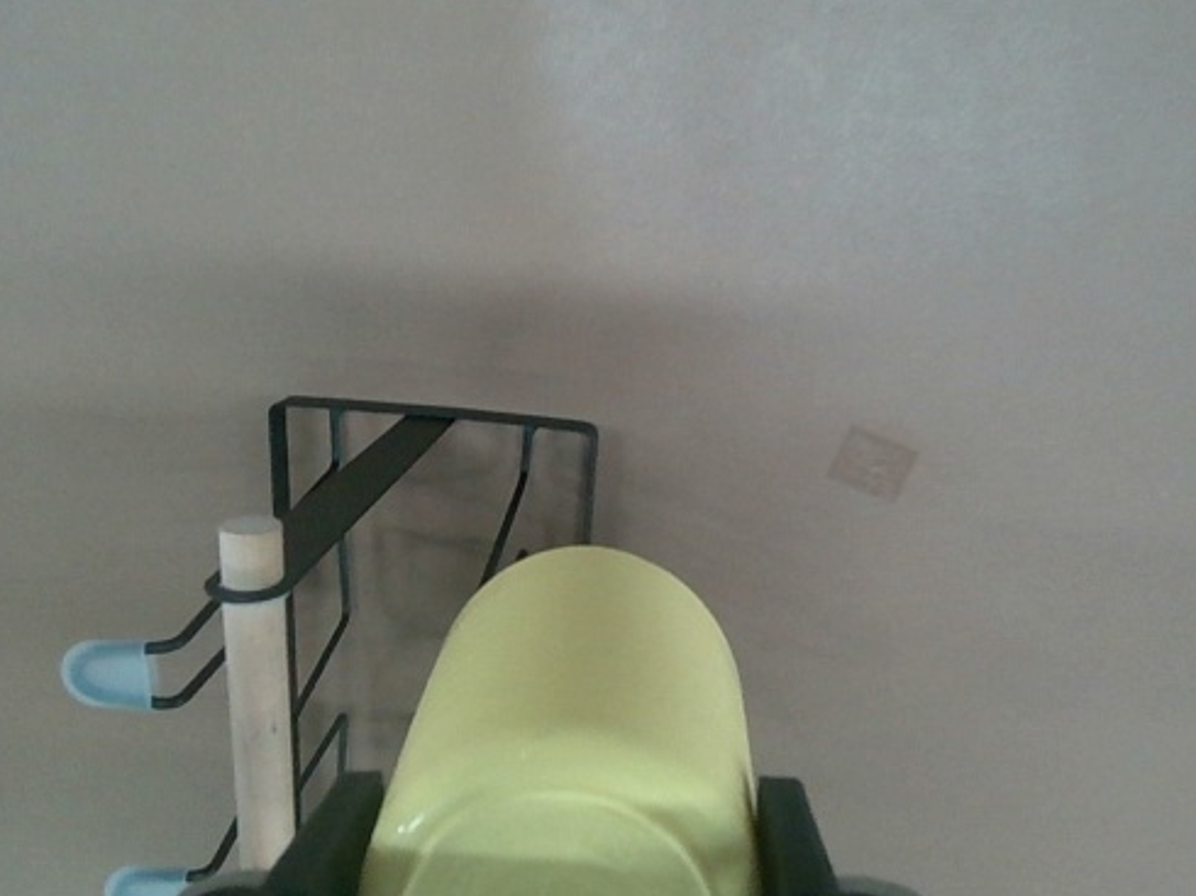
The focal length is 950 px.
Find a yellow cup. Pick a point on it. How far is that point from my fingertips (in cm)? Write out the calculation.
Where the fingertips would meet: pixel (576, 821), depth ≈ 16.4 cm
Yellow cup: pixel (560, 882), depth ≈ 13.1 cm
Forward = object depth − fingertip depth = 13.1 − 16.4 = -3.3 cm
Right of the fingertips ≈ 0.0 cm
Down from the fingertips ≈ -0.4 cm
Straight-line distance = √(forward² + right² + down²) = √((-3.3)² + 0.0² + (-0.4)²) = 3.3 cm
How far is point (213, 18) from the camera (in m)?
0.338
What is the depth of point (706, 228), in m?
0.350
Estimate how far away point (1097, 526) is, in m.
0.375
